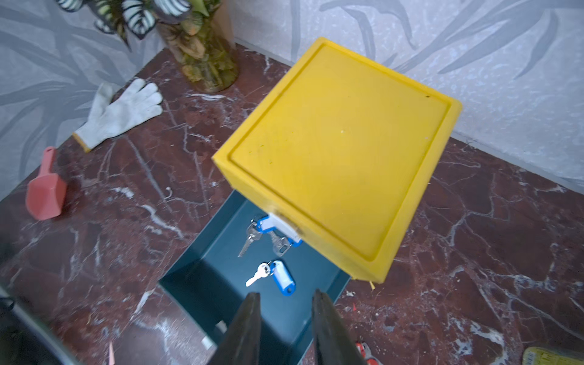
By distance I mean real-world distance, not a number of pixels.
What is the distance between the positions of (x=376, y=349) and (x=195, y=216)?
1.277 ft

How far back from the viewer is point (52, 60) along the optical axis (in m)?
0.459

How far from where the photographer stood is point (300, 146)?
8.32 inches

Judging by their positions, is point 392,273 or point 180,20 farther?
point 392,273

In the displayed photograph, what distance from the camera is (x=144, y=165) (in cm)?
45.8

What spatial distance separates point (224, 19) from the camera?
0.443 metres

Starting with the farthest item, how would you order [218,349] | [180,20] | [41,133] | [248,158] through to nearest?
[41,133] → [180,20] → [248,158] → [218,349]

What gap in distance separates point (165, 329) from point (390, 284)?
39.7cm

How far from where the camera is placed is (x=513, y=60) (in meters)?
0.351

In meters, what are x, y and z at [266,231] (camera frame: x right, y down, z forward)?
(-0.029, 0.069, 0.322)

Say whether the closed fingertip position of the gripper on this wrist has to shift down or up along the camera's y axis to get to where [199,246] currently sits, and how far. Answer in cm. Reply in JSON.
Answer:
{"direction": "down", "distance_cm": 3.4}

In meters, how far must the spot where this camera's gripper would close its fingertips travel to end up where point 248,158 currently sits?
0.140

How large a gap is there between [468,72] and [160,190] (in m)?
0.656

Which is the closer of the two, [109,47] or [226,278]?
[226,278]

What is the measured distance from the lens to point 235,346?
65 mm

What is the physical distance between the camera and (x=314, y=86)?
0.777 feet

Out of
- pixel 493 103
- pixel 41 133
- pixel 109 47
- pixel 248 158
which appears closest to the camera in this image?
pixel 248 158

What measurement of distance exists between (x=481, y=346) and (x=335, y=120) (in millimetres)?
423

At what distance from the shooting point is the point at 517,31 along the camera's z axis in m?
0.323

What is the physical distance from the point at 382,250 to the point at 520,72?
44.3 centimetres

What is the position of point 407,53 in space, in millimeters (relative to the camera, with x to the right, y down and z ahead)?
(255, -252, 426)

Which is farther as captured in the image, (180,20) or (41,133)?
(41,133)

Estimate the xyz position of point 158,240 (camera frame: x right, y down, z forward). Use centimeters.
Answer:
(-24.7, 10.3, 40.0)

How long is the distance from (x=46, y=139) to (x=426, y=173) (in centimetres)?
79.4

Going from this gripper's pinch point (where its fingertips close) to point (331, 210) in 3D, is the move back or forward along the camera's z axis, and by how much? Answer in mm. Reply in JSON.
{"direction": "forward", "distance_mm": 92}

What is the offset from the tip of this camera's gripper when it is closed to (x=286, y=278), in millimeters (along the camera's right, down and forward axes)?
(2, 77, 202)

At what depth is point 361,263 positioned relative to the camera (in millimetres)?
170
